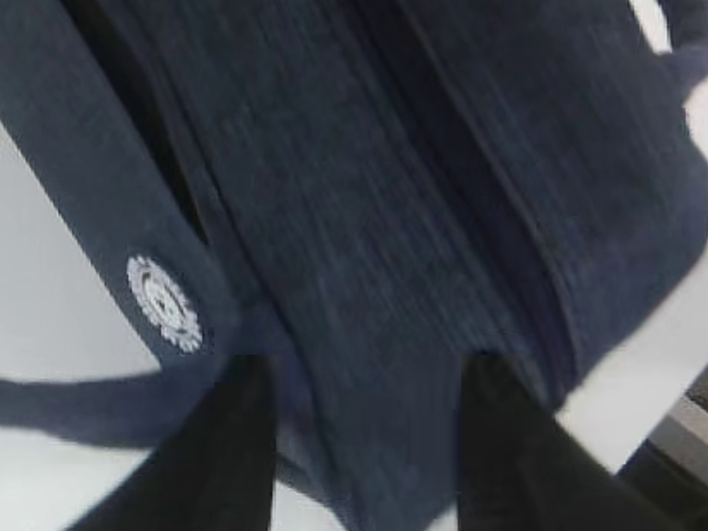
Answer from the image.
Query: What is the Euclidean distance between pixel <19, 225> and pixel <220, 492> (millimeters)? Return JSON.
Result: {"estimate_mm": 275}
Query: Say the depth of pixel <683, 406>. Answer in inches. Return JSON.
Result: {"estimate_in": 38.3}
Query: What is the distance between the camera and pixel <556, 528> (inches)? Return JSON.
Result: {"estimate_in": 3.1}
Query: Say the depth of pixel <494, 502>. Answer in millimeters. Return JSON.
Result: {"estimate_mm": 97}
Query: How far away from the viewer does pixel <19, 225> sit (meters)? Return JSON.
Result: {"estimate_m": 0.330}
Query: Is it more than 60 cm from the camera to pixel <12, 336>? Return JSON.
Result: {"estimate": false}
